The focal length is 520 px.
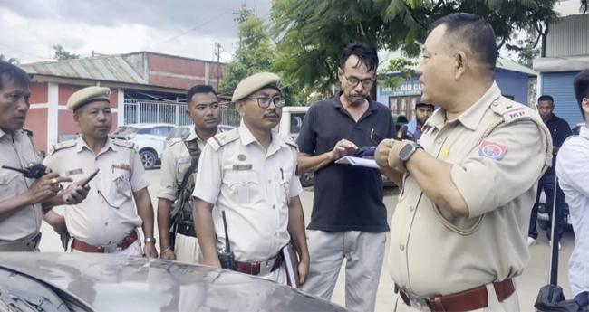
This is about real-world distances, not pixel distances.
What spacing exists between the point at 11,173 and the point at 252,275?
149 centimetres

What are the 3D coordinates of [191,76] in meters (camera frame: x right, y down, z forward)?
(-6.31, -4.90, 32.06)

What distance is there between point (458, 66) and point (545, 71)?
10599 millimetres

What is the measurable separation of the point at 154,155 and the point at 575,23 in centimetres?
1252

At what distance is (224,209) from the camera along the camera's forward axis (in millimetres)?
2746

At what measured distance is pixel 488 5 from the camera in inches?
248

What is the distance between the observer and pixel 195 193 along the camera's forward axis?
106 inches

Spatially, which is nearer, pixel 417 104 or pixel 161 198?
pixel 161 198

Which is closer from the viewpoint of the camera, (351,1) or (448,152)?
(448,152)

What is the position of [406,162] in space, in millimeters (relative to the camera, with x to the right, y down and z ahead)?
(374, 21, 1746)

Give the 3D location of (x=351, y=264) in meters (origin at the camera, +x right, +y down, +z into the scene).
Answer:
(0.35, 0.67, 3.21)

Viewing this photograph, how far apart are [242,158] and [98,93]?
123 centimetres

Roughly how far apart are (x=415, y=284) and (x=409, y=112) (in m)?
18.8

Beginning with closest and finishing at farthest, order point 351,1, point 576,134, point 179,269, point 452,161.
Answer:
point 452,161
point 179,269
point 576,134
point 351,1

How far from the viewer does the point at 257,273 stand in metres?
2.72

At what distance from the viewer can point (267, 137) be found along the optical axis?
2.93 meters

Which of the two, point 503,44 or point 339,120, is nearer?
point 339,120

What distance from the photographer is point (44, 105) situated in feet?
67.5

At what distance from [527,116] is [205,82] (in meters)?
31.5

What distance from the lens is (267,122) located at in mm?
2834

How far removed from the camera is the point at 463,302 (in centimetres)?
180

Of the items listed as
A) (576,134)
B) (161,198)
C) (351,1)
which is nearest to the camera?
(576,134)

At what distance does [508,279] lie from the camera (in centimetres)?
185
